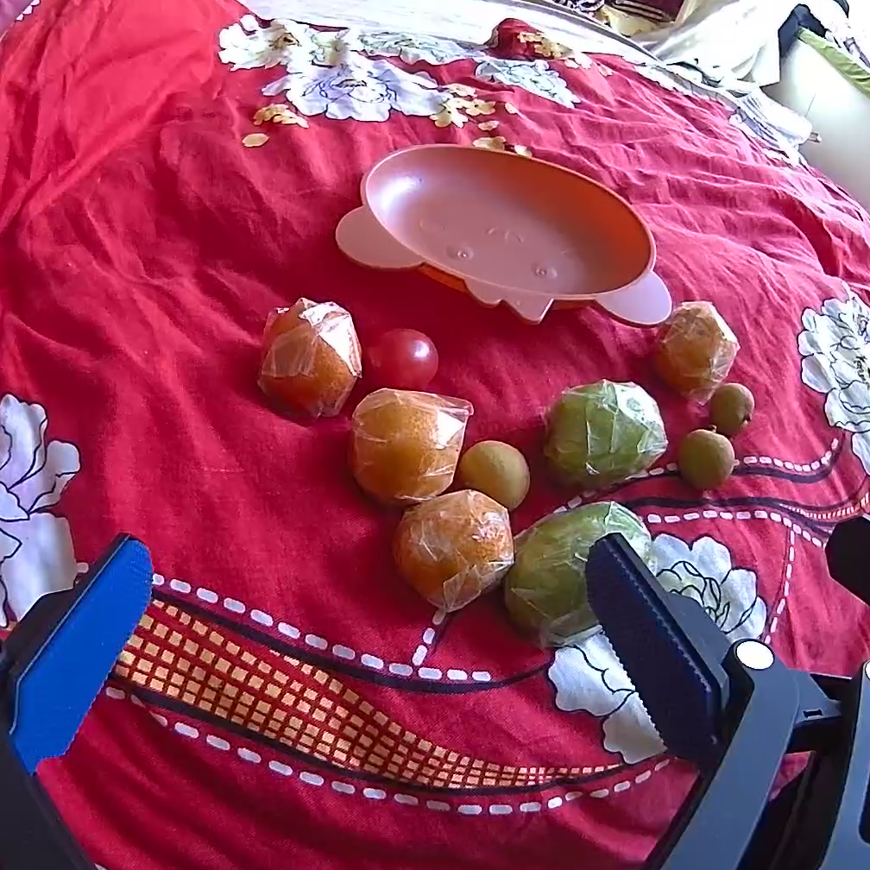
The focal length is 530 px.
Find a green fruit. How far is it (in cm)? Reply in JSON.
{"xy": [545, 583], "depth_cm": 14.9}
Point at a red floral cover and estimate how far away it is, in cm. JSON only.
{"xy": [305, 762], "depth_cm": 12.9}
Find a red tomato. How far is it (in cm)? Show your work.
Position in the image: (401, 361)
Opposite edges: (366, 359), (438, 359)
Size in pixels = 438 − 366 = 72 px
Physical size ≈ 2.8 cm
Distance = focal length × physical size / size in pixels = 530 × 2.8 / 72 = 20.6 cm
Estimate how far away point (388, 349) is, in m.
0.203
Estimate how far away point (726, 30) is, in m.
1.102
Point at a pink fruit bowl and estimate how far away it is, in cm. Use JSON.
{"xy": [531, 236], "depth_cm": 27.8}
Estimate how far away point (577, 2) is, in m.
1.229
